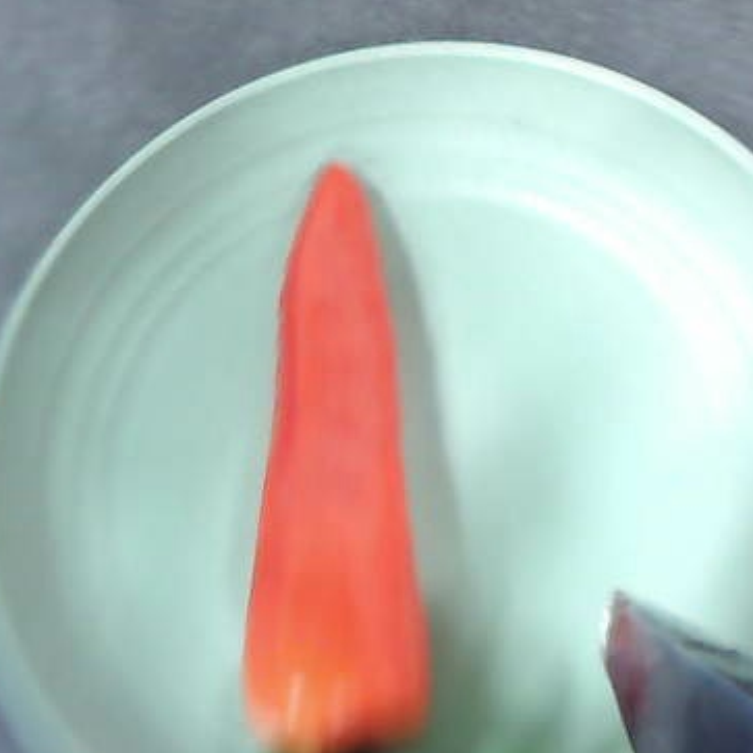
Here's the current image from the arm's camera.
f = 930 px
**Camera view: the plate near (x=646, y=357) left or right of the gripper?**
Easy: right.

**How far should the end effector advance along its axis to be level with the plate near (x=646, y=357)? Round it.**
Something like 3 in.

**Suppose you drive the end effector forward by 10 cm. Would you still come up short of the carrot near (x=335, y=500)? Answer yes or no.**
No.

